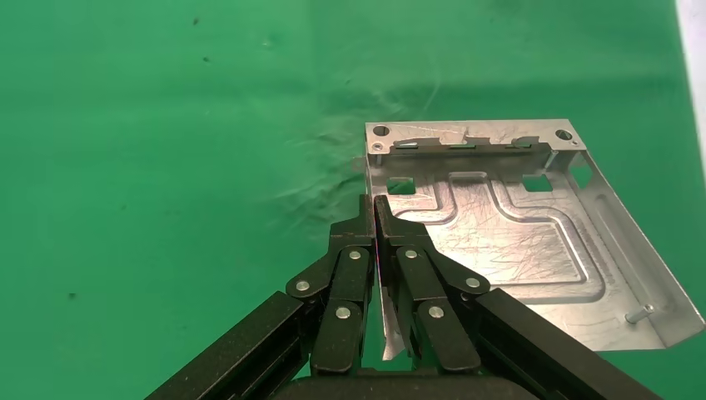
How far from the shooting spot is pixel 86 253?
0.693 feet

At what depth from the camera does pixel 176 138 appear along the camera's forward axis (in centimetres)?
22.3

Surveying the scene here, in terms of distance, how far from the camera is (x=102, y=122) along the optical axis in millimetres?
223

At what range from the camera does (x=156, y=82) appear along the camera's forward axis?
227 mm

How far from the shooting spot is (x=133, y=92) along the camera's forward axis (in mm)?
226

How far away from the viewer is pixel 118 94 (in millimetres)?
226

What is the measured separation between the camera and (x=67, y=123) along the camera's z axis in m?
0.222

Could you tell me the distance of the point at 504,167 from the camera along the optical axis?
178 millimetres

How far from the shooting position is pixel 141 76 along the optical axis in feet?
0.747
